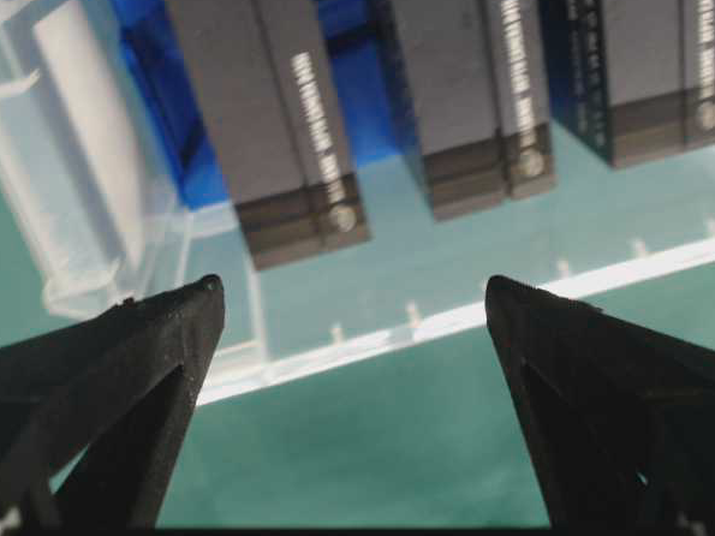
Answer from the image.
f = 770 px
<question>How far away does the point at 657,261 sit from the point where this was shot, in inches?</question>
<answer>11.6 in</answer>
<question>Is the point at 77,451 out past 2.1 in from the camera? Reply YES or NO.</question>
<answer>YES</answer>
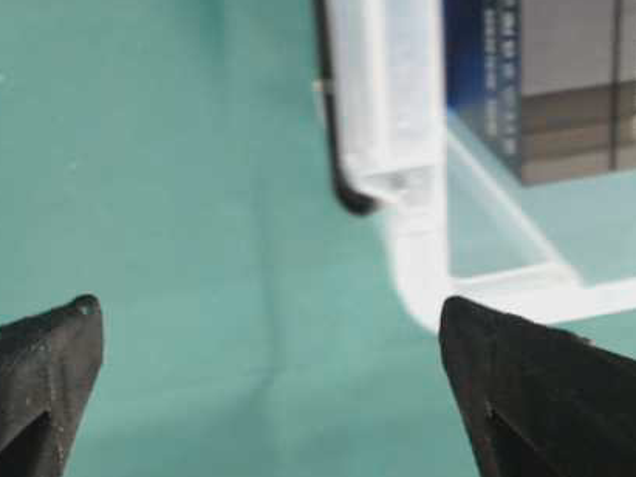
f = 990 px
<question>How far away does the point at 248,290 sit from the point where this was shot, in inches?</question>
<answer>18.0 in</answer>
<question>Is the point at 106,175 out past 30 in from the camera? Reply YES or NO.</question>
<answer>NO</answer>
